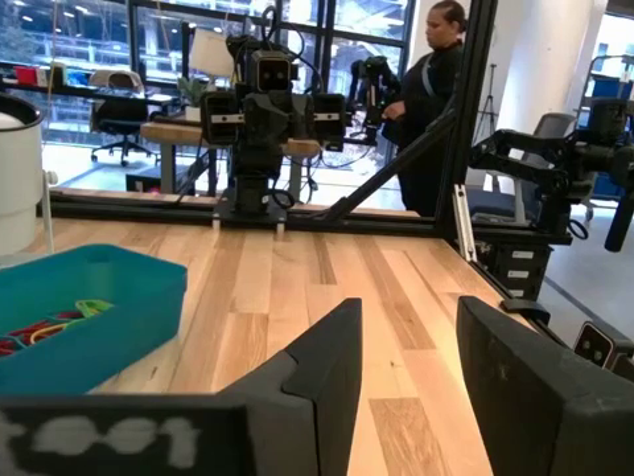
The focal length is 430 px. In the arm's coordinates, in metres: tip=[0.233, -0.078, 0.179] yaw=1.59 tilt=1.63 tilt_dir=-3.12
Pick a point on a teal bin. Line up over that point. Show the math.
Teal bin: pixel (7, 299)
Going straight down, the gripper lands: below the picture
Gap right in the picture ~ -0.319 m
Gap up in the picture ~ 0.247 m
Picture right, in the arm's axes = (cos(yaw), sin(yaw)) = (cos(1.59), sin(1.59)) = (-0.019, 1.000)
Picture up, in the arm's axes = (-sin(yaw), cos(yaw)) = (-1.000, -0.019)
Move = gap right * picture right + gap up * picture up = -0.319 * (-0.019, 1.000) + 0.247 * (-1.000, -0.019) = (-0.241, -0.324) m
Target = tip + move = (0.233, -0.078) + (-0.241, -0.324) = (-0.008, -0.402) m
Length of the move = sqrt((-0.241)**2 + (-0.324)**2) = 0.404 m
Lined up already (within 0.02 m)? 0.404 >= 0.02, so no
